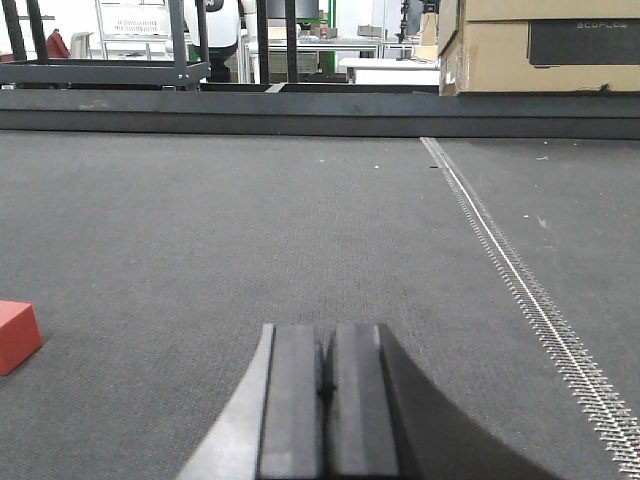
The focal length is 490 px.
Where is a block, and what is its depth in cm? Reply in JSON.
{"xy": [17, 335], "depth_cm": 32.6}
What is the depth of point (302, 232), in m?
0.53
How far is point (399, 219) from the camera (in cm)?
56.1
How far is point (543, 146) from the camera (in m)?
0.85
